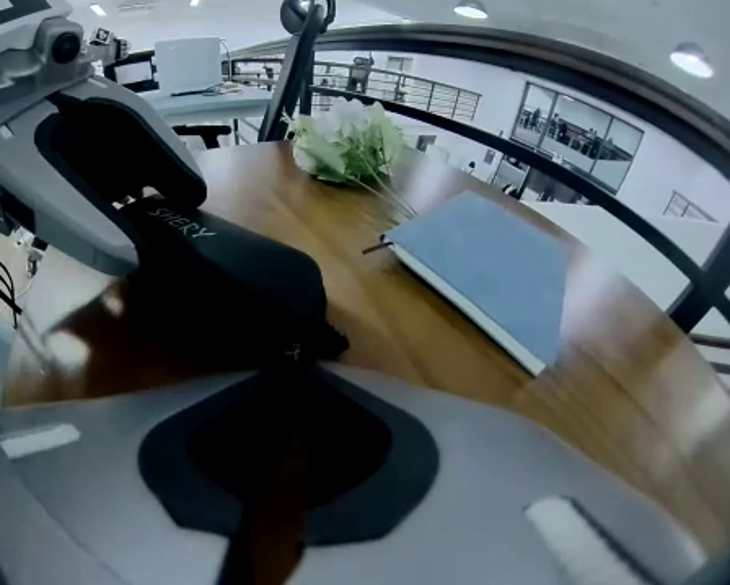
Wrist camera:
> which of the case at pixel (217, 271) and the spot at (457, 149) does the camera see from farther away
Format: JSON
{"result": "spot at (457, 149)"}
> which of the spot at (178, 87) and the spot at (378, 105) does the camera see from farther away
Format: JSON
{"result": "spot at (178, 87)"}
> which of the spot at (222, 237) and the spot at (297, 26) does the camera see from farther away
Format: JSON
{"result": "spot at (297, 26)"}
